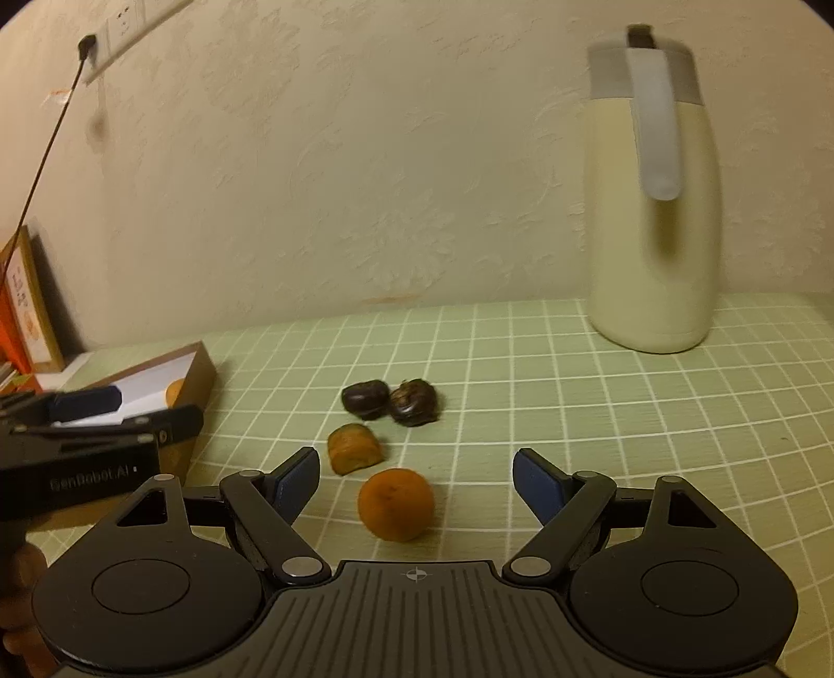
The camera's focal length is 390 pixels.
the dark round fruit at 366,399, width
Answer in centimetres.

3.7 centimetres.

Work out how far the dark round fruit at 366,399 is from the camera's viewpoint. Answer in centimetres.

29.6 centimetres.

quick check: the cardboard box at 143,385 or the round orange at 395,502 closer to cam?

The round orange.

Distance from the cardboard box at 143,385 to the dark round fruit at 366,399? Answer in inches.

12.7 inches.

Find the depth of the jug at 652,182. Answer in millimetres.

191 millimetres.

